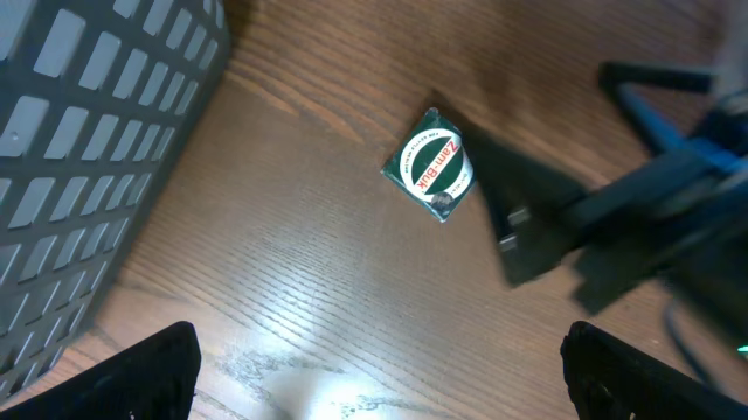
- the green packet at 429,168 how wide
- Around 6.0 centimeters.
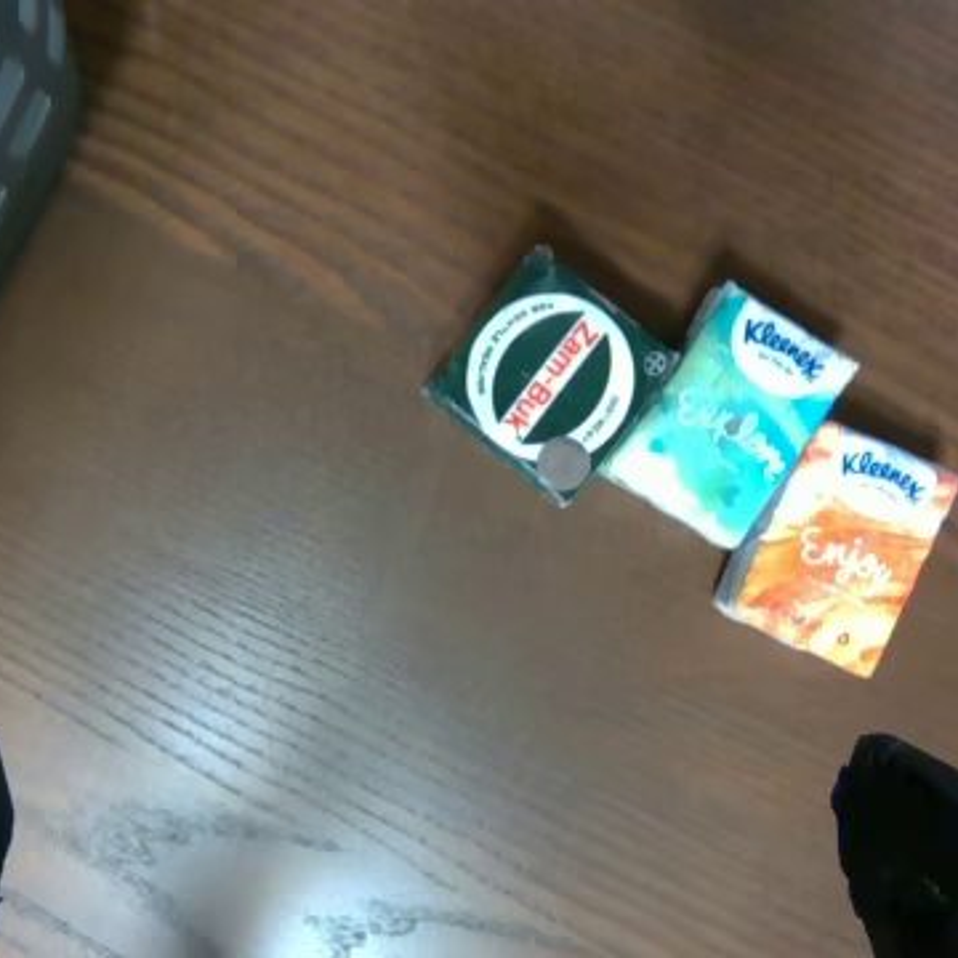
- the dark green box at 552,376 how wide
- Around 6.0 centimeters.
